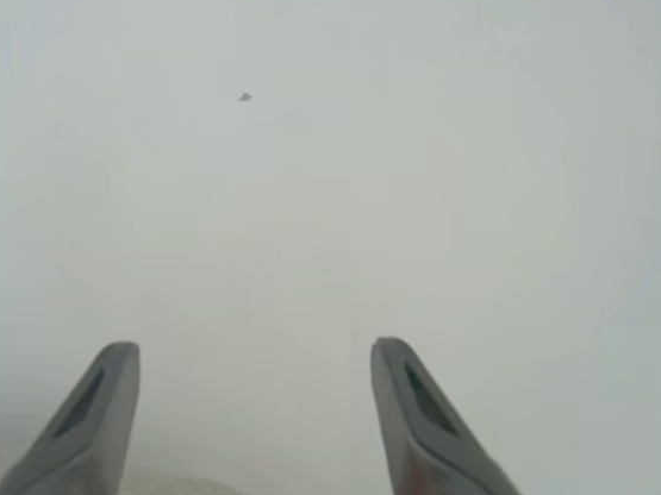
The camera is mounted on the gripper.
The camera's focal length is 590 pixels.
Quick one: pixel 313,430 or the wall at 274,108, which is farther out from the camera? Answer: pixel 313,430
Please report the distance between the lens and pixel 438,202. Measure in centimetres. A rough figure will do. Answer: 40 centimetres
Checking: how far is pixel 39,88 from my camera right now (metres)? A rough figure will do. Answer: 0.32 metres
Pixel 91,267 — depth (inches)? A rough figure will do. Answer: 14 inches
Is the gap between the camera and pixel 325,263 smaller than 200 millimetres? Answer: no
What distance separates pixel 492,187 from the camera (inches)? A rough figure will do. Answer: 16 inches
